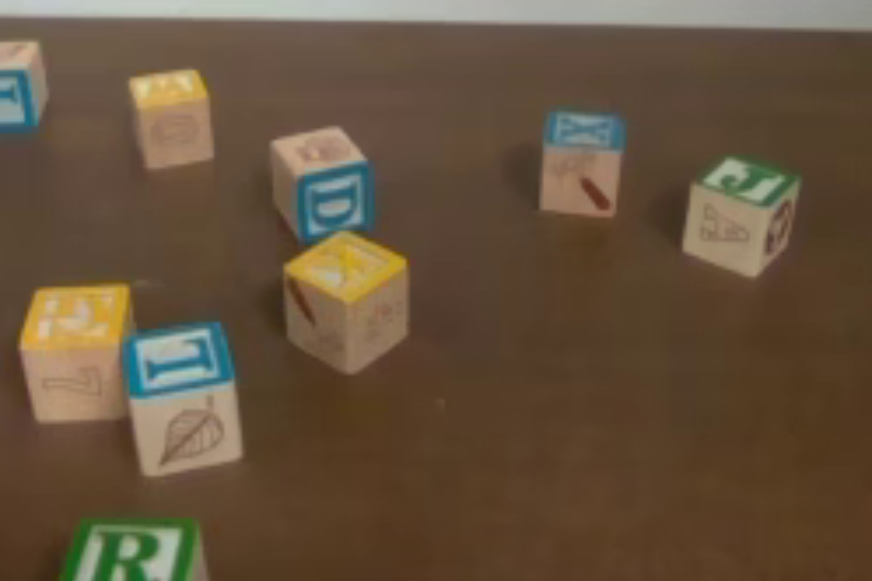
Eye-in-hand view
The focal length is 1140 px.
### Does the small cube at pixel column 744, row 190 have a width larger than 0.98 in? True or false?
True.

